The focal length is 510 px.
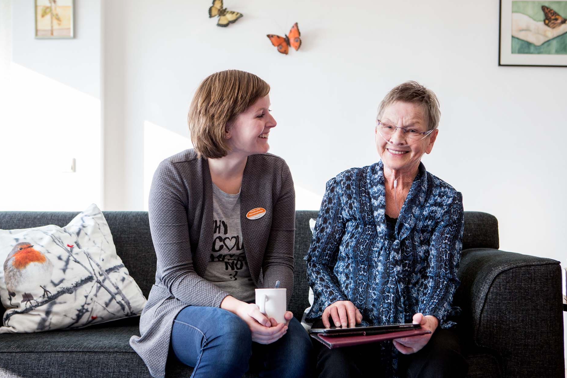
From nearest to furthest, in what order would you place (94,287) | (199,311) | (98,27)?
(199,311) < (94,287) < (98,27)

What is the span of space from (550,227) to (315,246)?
1844 mm

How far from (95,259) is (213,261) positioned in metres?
0.56

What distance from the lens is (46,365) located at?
4.73 feet

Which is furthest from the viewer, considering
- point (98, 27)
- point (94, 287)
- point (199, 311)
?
point (98, 27)

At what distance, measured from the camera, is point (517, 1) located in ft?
8.99

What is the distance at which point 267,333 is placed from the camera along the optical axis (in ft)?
3.98

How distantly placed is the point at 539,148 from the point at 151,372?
92.9 inches

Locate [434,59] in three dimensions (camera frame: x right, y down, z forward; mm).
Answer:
(827, -706, 2764)

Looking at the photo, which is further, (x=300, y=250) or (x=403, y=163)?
(x=300, y=250)

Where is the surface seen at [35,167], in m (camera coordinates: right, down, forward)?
(-1.31, -0.11, 2.67)

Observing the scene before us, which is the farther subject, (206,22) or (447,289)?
(206,22)

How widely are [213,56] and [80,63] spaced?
0.70 metres

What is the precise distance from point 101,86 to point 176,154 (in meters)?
1.47

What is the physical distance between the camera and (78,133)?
2687 millimetres

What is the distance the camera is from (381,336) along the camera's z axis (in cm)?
111

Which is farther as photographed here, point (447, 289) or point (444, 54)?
point (444, 54)

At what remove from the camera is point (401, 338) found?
3.94ft

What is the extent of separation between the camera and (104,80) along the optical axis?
2758 millimetres

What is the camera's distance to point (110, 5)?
2768 mm

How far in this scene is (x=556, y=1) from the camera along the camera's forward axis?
2741 millimetres

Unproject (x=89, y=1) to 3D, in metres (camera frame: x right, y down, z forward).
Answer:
(-1.03, -0.99, 2.69)

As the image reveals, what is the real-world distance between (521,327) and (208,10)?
219cm
